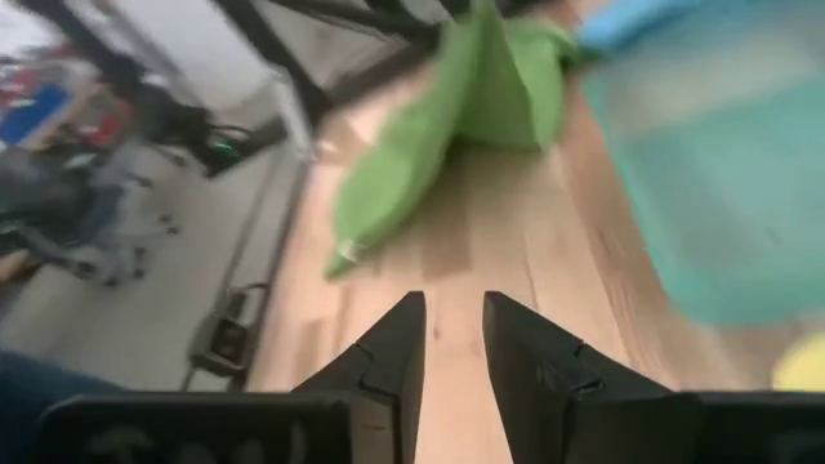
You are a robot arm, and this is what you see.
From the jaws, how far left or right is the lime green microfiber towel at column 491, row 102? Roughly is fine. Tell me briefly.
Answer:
52 mm to the right, approximately.
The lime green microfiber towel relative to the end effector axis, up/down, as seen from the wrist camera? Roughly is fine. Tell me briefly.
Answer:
About 36 mm up.
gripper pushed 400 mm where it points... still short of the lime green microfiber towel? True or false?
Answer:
false
